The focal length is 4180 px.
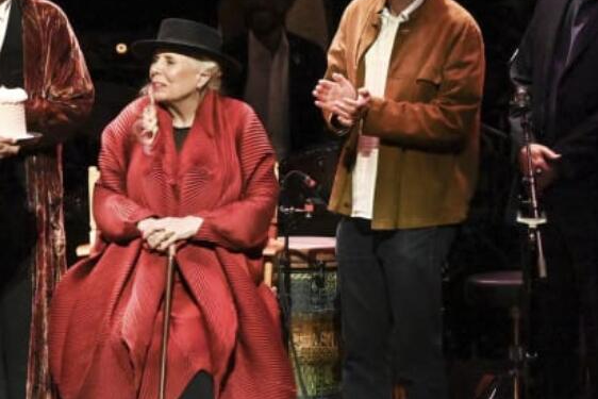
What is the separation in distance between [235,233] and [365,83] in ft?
3.26

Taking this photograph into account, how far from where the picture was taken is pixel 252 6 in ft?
66.7

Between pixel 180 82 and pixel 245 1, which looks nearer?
pixel 180 82

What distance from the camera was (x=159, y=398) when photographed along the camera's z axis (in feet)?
46.3

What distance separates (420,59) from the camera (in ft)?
48.8

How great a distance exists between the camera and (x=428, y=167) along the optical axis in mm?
14741

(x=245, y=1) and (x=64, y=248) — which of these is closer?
(x=64, y=248)

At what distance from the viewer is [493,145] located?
21200 mm

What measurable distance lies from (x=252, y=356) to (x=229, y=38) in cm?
626

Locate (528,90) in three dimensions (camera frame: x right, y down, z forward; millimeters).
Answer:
(833, -394, 15241)

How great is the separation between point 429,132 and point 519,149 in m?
0.37

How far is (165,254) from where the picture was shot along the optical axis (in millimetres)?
14476

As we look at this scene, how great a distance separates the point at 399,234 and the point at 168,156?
0.86 m

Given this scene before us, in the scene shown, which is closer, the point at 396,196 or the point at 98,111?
the point at 396,196

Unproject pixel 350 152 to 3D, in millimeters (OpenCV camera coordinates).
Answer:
(185, -168, 15039)

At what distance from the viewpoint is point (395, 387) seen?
17635 mm

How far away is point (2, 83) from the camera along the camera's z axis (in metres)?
15.8

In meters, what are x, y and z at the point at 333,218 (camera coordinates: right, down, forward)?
(0.16, 0.09, 18.94)

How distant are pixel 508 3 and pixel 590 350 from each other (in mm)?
6727

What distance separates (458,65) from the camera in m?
14.9

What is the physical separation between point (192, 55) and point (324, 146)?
400 centimetres
